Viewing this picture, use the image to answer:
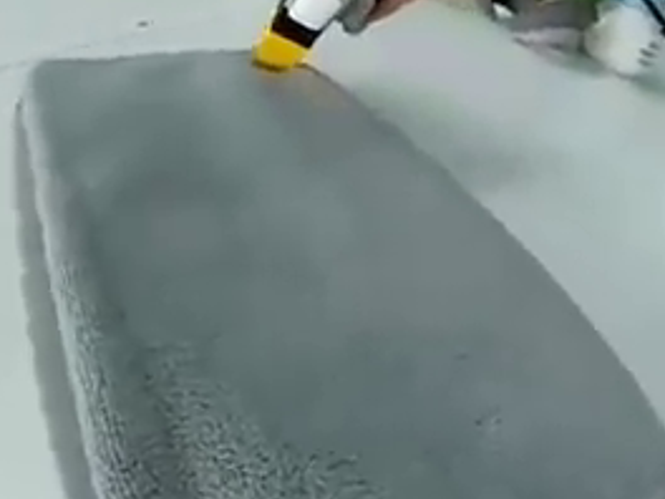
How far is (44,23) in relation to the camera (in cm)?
42.5

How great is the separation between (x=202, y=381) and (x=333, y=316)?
0.045 meters

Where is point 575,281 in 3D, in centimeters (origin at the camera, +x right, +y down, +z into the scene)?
(11.5, 0.9, 23.4)

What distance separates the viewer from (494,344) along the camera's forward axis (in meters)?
0.161

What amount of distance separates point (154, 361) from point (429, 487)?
79 mm

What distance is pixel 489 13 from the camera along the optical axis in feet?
2.034

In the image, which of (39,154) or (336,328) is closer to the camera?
(336,328)

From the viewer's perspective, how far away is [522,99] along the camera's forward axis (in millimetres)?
410

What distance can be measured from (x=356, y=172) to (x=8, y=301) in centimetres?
14.6

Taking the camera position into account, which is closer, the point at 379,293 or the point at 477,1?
the point at 379,293

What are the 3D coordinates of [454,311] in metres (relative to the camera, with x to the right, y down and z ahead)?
(0.040, 0.019, 0.169)

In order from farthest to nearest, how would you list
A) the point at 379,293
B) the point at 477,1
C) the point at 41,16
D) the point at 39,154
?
1. the point at 477,1
2. the point at 41,16
3. the point at 39,154
4. the point at 379,293

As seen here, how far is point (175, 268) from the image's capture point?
163mm

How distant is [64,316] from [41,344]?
0.019 metres

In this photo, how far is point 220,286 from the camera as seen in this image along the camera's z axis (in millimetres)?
160

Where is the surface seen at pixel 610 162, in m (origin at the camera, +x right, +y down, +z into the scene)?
(0.207, -0.075, 0.358)

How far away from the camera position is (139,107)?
24.5cm

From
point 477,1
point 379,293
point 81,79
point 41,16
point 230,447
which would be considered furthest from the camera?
point 477,1

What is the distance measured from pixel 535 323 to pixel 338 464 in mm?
91

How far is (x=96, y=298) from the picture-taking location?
15.0 cm

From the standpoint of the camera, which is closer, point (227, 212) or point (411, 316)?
point (411, 316)

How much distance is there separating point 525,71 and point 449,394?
1.410 ft

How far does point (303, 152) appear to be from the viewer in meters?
0.228
